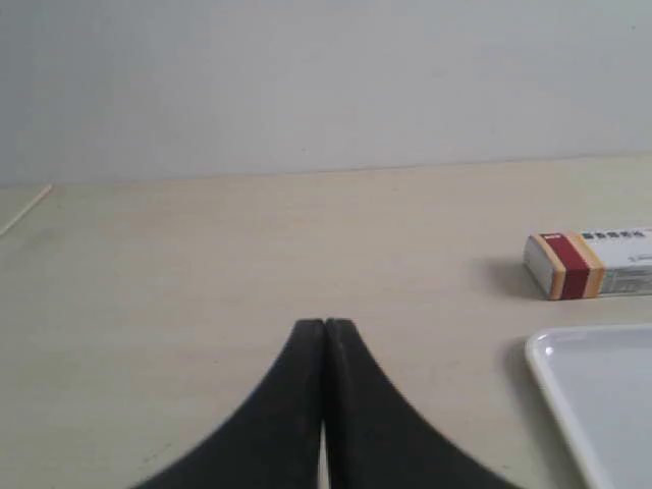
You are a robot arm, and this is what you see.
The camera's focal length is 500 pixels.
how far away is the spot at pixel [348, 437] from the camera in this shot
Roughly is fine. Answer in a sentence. From where the picture was taken, the spot at pixel [348, 437] is about 3 inches away.
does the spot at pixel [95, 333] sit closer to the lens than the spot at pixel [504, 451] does No.
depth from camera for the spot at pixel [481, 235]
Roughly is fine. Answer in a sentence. The spot at pixel [481, 235] is at a depth of 21 inches.
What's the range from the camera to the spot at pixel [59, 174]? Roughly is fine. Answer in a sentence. The z-distance from the camera to the spot at pixel [59, 174] is 28 inches.
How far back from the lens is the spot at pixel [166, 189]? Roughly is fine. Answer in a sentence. The z-distance from the camera to the spot at pixel [166, 189] is 27 inches.
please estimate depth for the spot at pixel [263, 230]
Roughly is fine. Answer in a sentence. From where the picture was taken, the spot at pixel [263, 230] is about 22 inches away.
